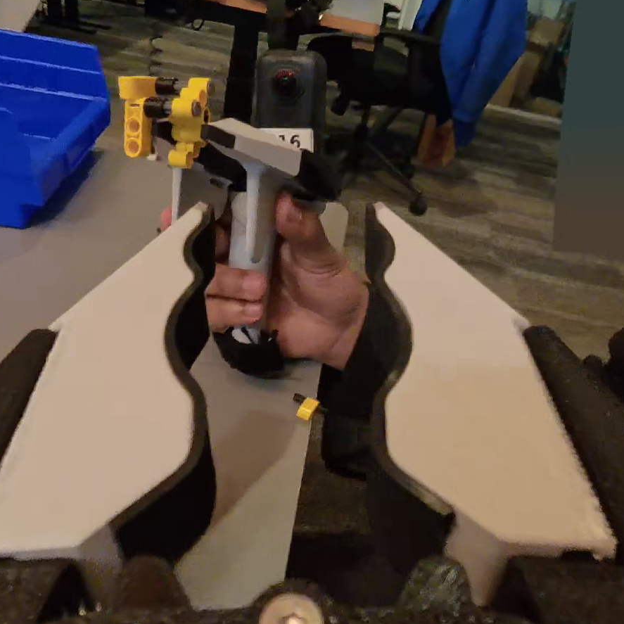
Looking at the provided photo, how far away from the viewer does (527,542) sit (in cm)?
6.6

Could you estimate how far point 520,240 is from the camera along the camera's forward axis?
7.647 feet

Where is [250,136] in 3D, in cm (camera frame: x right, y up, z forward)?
(-2.6, 7.5, 23.4)

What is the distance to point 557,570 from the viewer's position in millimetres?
64

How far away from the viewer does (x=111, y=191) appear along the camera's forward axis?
51.9 cm

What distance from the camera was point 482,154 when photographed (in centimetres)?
316.0

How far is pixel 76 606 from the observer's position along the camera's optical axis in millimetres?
65

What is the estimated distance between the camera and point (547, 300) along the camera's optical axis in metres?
1.98

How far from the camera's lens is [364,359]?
14.83 inches

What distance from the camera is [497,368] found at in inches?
3.45
